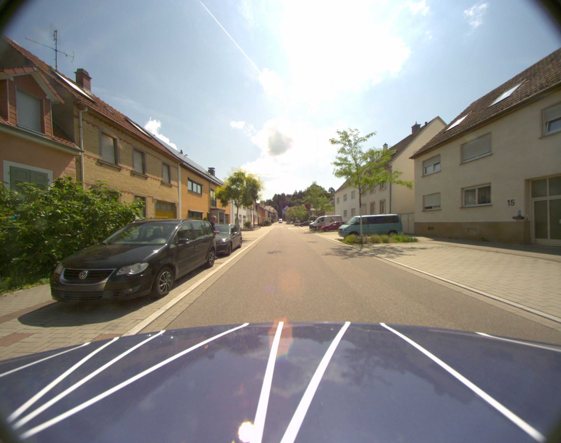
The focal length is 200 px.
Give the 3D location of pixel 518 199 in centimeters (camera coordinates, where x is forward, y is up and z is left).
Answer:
(982, 119, -1179)

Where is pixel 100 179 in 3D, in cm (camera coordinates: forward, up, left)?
(979, 220, 900)

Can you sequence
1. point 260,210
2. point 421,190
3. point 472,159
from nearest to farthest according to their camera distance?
point 472,159 < point 421,190 < point 260,210

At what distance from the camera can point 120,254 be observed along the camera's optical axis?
3.99 meters

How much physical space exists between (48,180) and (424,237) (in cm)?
2248

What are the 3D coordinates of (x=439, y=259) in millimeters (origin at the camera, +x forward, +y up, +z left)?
(7914, -1435, -6357)

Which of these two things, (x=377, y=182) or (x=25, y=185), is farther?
(x=377, y=182)

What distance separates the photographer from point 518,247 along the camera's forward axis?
9.75 m

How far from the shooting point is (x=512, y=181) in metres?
10.1

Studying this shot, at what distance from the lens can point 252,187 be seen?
53.9 feet

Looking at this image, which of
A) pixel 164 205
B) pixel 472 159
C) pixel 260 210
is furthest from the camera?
pixel 260 210

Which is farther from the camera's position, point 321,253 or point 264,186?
point 264,186

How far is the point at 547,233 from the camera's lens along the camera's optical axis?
8.87m

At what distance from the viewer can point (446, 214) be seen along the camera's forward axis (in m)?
14.1

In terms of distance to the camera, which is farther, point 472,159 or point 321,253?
point 472,159

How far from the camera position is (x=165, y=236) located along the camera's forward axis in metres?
6.58

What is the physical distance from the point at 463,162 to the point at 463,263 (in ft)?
30.7

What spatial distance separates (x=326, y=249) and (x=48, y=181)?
41.9ft

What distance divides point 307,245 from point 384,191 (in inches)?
564

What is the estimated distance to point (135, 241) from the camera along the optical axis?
539cm

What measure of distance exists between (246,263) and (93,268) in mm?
5090

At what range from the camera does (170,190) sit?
51.5 ft

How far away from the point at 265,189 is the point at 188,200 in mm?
7338
